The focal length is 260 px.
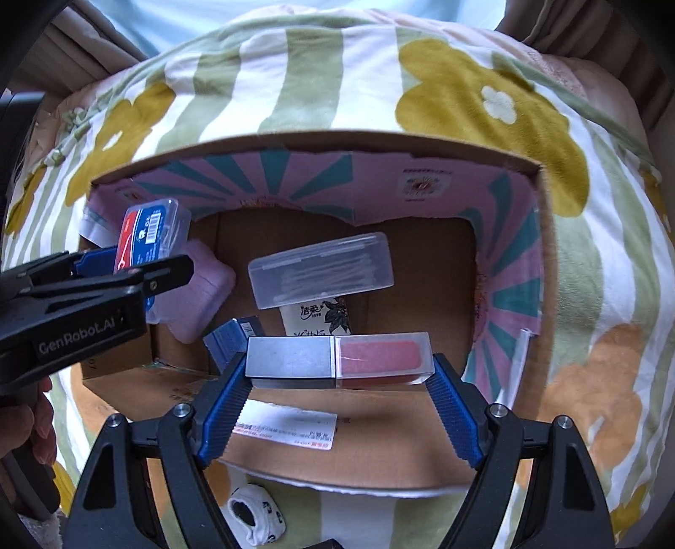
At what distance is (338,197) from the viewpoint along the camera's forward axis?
155mm

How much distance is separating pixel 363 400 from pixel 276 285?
0.321 ft

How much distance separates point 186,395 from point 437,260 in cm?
21.5

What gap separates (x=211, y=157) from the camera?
0.120 m

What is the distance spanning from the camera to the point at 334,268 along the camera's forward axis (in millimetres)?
147

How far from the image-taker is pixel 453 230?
184 mm

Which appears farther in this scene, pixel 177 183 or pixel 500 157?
pixel 177 183

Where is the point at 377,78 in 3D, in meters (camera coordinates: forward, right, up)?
(0.223, 0.046, 0.241)

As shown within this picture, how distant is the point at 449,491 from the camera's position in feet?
0.301

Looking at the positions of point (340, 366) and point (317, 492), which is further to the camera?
point (317, 492)

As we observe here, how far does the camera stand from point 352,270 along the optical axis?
0.478 ft

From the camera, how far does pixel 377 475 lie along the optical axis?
10.4cm

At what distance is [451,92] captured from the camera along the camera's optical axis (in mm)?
202

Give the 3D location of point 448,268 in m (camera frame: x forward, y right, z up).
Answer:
(0.186, 0.085, 0.016)

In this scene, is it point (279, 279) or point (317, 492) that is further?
point (317, 492)

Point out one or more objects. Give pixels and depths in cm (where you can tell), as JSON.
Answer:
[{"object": "soft plush blanket", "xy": [321, 76], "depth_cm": 23.6}, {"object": "open brown cardboard box", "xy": [380, 145], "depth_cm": 10.4}, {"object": "small black-and-white sock", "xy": [253, 517]}]

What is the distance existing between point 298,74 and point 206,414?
0.354 meters

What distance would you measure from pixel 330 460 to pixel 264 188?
17.0 cm
